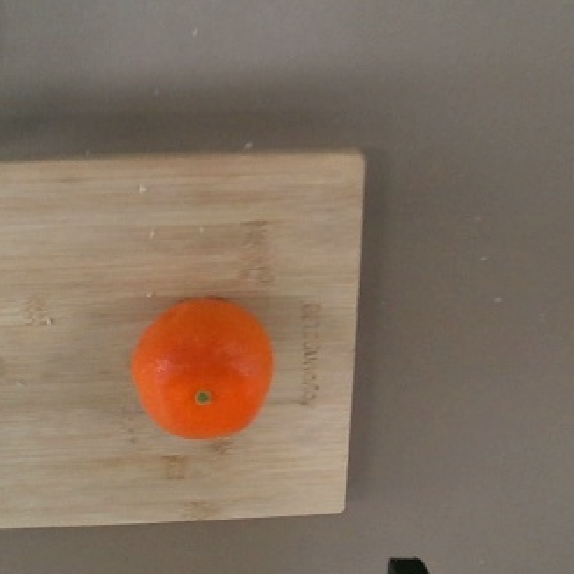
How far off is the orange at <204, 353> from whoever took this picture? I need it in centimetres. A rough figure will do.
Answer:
The range from the camera to the orange at <204, 353> is 33 centimetres.
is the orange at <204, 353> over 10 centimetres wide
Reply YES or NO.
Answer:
NO
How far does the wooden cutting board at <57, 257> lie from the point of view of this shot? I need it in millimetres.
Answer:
In this image, the depth of the wooden cutting board at <57, 257> is roughly 361 millimetres.
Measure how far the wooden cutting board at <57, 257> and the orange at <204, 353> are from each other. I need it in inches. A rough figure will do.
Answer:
The wooden cutting board at <57, 257> and the orange at <204, 353> sit about 4 inches from each other.
